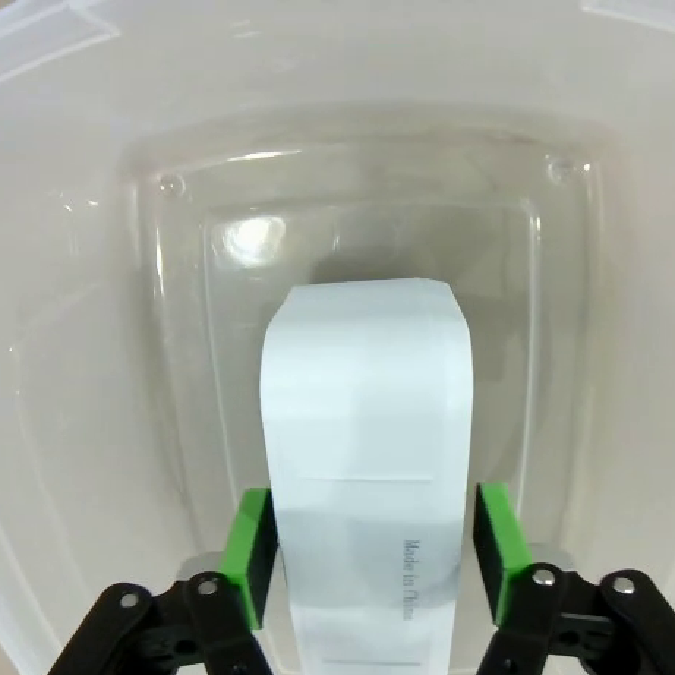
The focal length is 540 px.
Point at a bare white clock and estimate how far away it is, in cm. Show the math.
Pixel: (365, 467)
Opposite edges: (271, 487), (467, 479)
Apparent size = sqrt((467 - 271)^2 + (487 - 479)^2) = 196 px
Physical size: about 4.2 cm
Distance from the camera = focal length * physical size / apparent size = 540 * 4.2 / 196 = 11.6 cm
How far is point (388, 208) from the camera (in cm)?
17.0
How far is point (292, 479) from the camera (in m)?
0.113
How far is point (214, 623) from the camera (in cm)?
9.0
